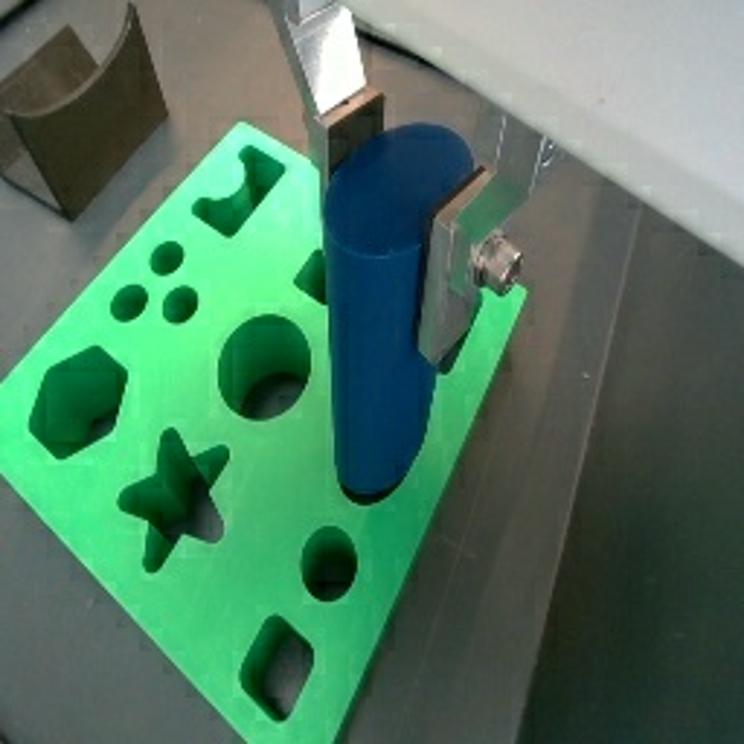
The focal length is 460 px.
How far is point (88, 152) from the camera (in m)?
0.364
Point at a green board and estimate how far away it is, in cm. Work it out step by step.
Position in the image: (146, 431)
Endpoints: (62, 318), (421, 538)
Size in pixels = √((421 - 62)² + (538 - 318)²) = 421 px
Real size ≈ 22.9 cm
Depth = focal length · real size / size in pixels = 460 · 22.9 / 421 = 25.0 cm
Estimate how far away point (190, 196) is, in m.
0.309
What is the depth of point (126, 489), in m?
0.229
